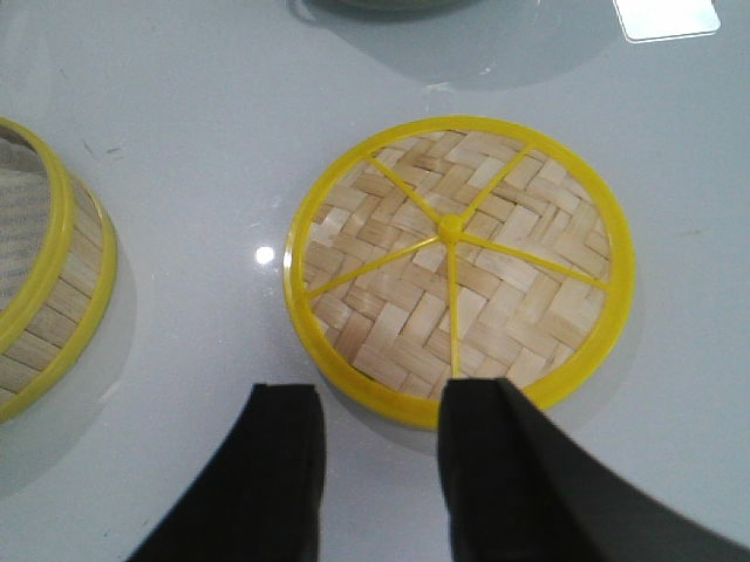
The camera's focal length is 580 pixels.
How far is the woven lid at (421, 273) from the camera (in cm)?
36.0
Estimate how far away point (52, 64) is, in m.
0.51
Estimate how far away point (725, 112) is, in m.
0.41
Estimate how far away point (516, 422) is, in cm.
8.9
